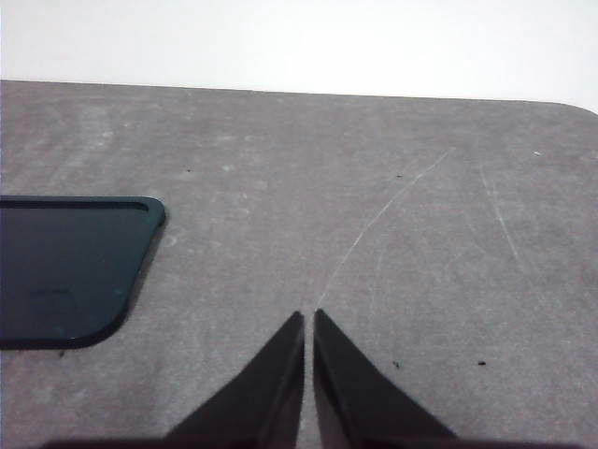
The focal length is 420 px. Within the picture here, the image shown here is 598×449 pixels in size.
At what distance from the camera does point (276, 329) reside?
0.896 ft

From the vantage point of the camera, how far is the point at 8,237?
332 millimetres

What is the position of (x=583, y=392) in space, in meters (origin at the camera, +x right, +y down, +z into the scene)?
(0.161, 0.098, 0.245)

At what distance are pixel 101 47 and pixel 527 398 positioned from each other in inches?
27.94

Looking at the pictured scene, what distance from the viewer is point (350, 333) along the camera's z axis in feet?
0.896

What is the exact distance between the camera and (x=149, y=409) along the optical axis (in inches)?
8.78

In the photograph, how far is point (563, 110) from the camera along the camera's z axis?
0.695m

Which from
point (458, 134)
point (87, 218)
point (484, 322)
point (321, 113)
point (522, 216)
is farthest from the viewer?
point (321, 113)

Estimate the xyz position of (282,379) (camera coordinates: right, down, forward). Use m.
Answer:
(-0.005, 0.031, 0.084)

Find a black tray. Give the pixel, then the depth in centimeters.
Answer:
[65,270], 30.2 centimeters

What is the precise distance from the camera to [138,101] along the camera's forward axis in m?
0.621

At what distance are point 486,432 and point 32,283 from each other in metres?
0.298

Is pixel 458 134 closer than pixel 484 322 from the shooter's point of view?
No

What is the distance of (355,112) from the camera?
63.6 centimetres

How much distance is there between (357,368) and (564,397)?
21.8 cm

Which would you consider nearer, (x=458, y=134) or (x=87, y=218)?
(x=87, y=218)

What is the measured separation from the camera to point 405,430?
0.221 feet
